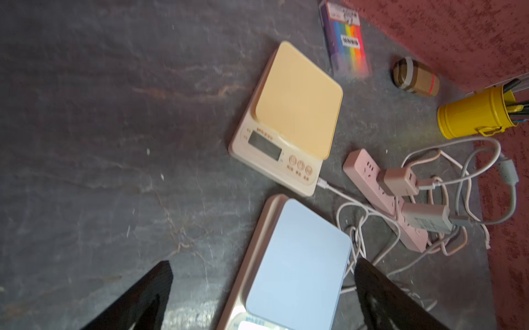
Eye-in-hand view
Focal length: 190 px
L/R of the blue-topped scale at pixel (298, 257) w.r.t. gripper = Right
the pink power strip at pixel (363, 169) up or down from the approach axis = Down
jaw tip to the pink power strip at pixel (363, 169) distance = 0.28 m
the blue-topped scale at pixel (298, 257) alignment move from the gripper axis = Right by 0.04 m and down by 0.11 m
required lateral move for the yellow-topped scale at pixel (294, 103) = Right
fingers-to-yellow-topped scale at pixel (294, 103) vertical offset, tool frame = Up by 0.04 m
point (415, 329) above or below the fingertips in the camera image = Below
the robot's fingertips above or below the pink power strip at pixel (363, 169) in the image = Below
